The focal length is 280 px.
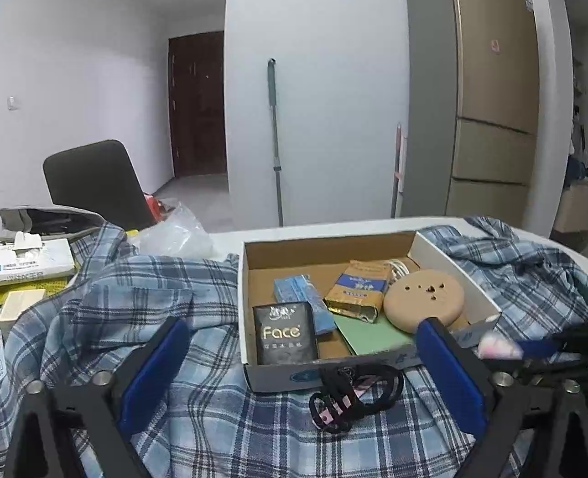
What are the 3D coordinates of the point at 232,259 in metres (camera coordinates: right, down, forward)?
(-0.077, 0.025, 0.347)

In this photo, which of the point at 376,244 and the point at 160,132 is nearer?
the point at 376,244

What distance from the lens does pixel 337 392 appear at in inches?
6.64

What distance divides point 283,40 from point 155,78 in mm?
2691

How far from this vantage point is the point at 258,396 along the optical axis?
19.1 centimetres

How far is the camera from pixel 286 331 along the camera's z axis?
20.9cm

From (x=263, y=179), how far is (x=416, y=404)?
130.5cm

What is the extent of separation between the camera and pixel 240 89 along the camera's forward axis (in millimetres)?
1188

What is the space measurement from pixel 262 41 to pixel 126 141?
201.2 cm

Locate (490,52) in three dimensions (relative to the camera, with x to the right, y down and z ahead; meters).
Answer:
(0.765, -0.735, 0.709)

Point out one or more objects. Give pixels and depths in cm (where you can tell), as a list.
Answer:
- blue packet (303,298)
- fridge (476,104): 81.4 cm
- dark chair (93,181): 69.9 cm
- mop (276,136): 128.6 cm
- tissue box (25,266)
- gold packet (356,291): 27.2 cm

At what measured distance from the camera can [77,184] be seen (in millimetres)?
678

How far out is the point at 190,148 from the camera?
3716 millimetres

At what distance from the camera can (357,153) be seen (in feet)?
4.474

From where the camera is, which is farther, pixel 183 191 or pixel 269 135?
pixel 183 191

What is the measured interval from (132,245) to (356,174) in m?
1.247

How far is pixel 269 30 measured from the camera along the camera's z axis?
106.9 centimetres

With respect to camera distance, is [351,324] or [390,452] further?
[351,324]
